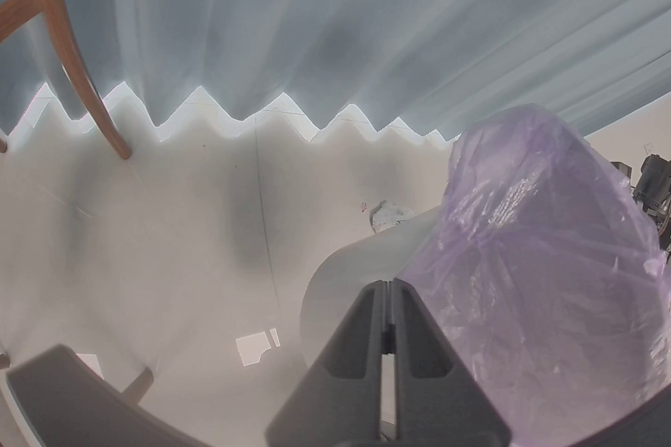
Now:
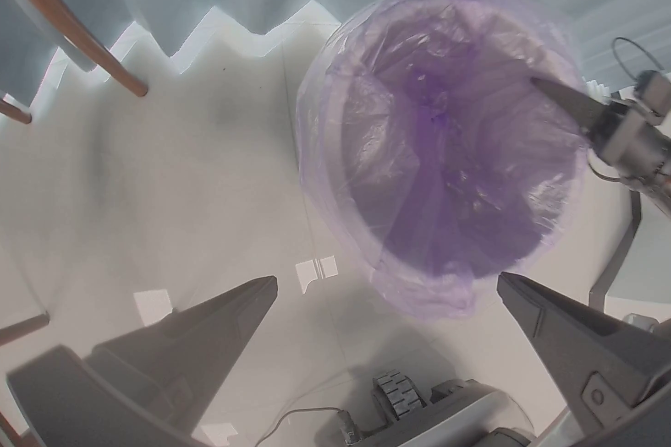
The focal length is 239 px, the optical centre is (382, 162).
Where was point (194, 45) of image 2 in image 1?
[177, 118]
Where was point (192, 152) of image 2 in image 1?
[169, 220]
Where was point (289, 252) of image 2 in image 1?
[256, 318]
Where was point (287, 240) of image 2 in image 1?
[254, 307]
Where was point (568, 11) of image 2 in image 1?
[493, 104]
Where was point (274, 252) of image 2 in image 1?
[241, 319]
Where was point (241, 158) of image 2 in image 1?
[215, 230]
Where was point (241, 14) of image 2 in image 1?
[226, 100]
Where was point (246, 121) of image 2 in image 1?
[222, 197]
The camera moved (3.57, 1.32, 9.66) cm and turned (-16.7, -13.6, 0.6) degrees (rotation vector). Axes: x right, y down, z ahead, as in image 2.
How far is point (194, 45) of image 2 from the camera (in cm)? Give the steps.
Same point in image 1: (177, 118)
Lens distortion: too large to triangulate
Estimated depth ≈ 37.8 cm
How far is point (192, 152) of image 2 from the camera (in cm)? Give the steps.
Same point in image 1: (169, 220)
Lens distortion: too large to triangulate
Estimated depth ≈ 36.6 cm
